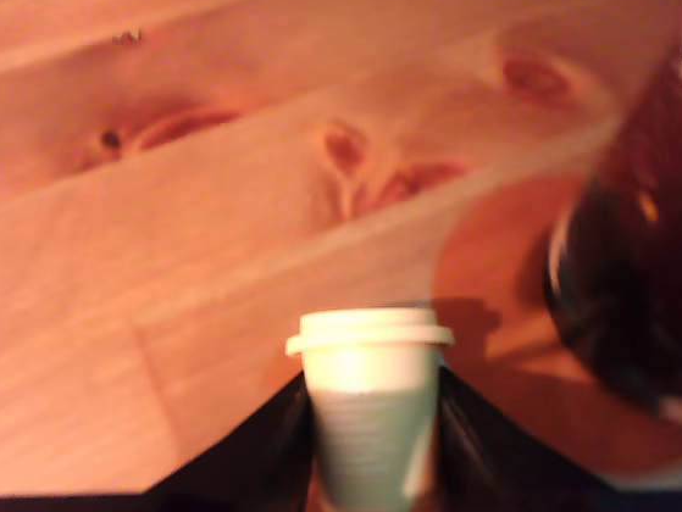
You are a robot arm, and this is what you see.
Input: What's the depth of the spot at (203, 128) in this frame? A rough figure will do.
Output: 17 centimetres from the camera.
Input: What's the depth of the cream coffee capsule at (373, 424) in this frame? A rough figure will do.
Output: 10 centimetres from the camera.
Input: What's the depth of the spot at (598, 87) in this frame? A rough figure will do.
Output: 18 centimetres from the camera.
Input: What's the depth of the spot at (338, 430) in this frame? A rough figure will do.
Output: 11 centimetres from the camera.
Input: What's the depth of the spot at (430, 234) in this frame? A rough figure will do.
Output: 16 centimetres from the camera.
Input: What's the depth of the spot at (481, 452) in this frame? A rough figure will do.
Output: 9 centimetres from the camera.
